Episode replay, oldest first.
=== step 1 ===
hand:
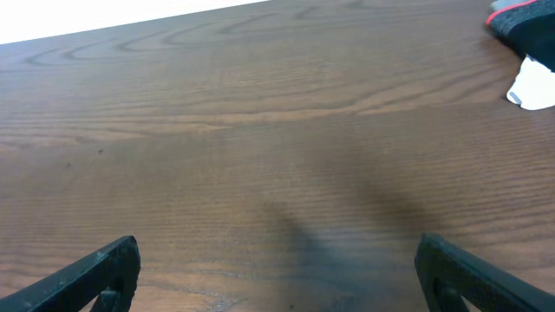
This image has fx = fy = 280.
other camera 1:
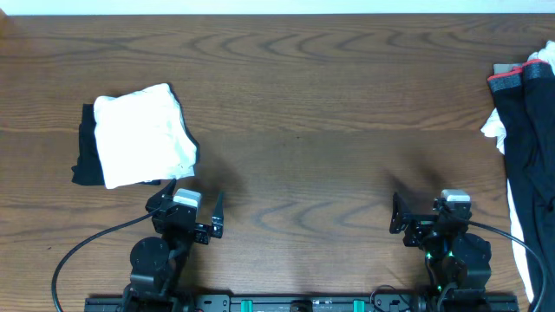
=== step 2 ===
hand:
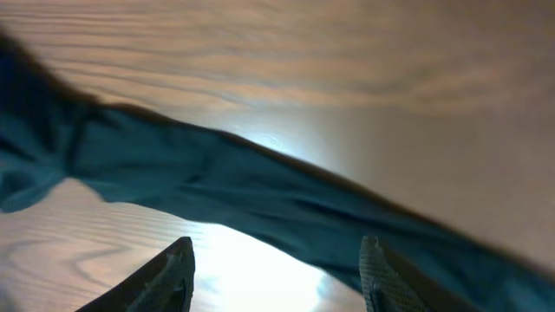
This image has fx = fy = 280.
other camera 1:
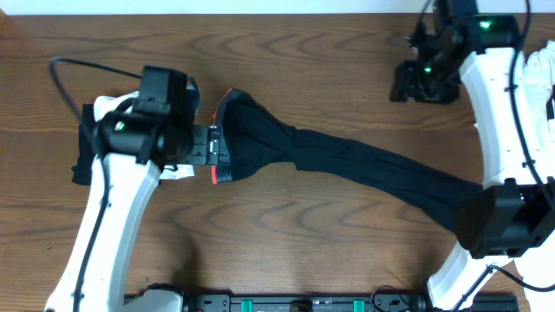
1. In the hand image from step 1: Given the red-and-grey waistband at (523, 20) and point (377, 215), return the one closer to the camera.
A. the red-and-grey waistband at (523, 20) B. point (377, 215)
B.
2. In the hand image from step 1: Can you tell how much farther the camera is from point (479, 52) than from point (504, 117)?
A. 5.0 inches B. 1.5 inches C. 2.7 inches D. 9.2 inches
C.
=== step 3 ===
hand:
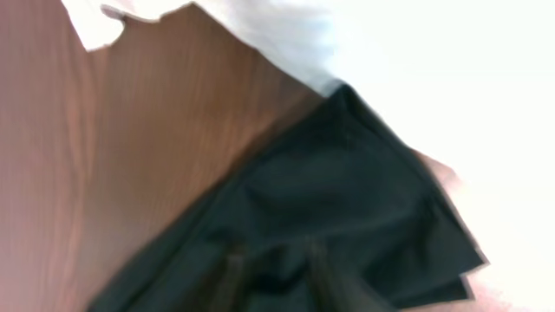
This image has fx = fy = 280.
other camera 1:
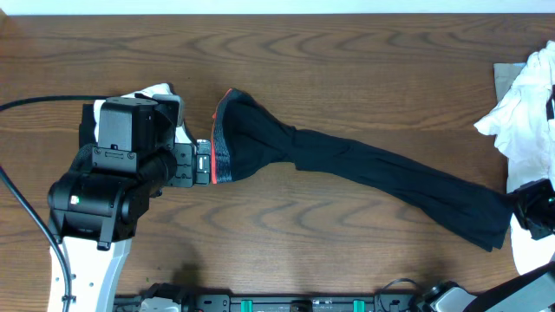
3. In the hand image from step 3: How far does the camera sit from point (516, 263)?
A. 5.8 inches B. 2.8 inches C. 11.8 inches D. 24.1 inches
A.
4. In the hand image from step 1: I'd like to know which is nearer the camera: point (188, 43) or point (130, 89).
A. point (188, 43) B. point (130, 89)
B.
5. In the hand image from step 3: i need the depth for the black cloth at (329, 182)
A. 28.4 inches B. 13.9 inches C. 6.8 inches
C.
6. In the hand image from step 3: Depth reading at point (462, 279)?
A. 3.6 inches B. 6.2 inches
B.
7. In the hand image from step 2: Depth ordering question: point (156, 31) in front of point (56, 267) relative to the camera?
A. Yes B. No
A.
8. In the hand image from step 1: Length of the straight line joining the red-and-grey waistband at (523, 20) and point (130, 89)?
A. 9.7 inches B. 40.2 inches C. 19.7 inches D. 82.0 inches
C.
